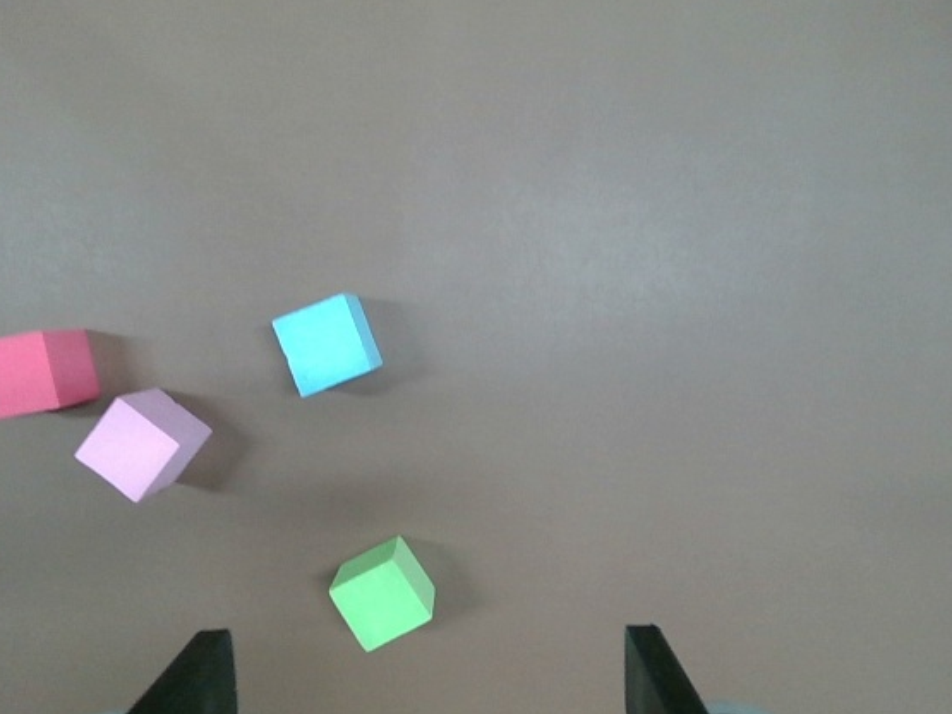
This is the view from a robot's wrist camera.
Trimming the picture from its left side, which would disappear sooner: the green block at pixel x=381, y=589 or the pink block at pixel x=146, y=438?
Answer:
the pink block
To drag a selection box from the center of the green block at pixel x=381, y=589 to the center of the pink block at pixel x=146, y=438 in top-origin pixel coordinates, would the y displacement be negative or positive?
Answer:
negative
For a person standing opposite the camera and facing it, which side of the green block at pixel x=381, y=589 is the pink block at pixel x=146, y=438 on from their point of view, right or left?
Answer:
right
